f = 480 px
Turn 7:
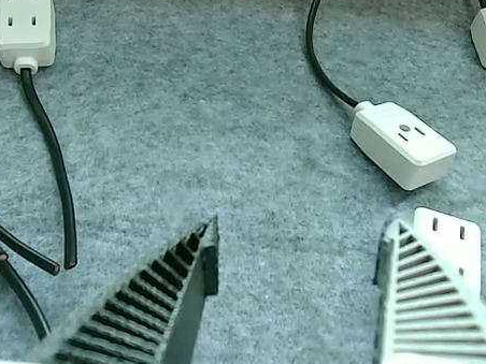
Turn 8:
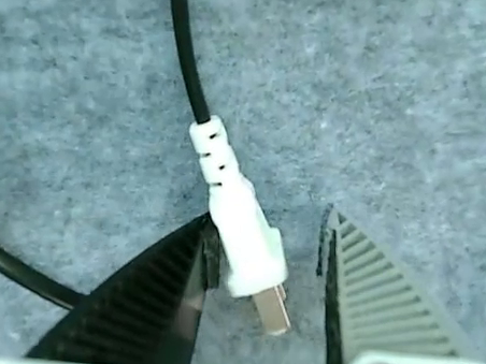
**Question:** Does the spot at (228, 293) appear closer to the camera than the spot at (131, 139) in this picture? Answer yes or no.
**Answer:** no

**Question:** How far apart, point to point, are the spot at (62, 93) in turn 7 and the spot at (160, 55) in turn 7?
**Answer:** 6.4 centimetres

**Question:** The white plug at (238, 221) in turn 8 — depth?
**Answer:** 11.6 centimetres

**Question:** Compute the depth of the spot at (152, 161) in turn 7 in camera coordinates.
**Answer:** 24.1 centimetres

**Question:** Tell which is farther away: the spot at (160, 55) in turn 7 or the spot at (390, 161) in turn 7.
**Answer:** the spot at (160, 55) in turn 7

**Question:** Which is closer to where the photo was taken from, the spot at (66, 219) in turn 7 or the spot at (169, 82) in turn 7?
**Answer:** the spot at (66, 219) in turn 7

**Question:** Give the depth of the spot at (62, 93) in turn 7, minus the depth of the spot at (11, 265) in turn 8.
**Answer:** 12.7 centimetres

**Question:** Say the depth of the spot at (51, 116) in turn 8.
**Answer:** 11.6 centimetres

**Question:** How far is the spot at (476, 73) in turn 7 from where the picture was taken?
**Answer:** 32.5 centimetres

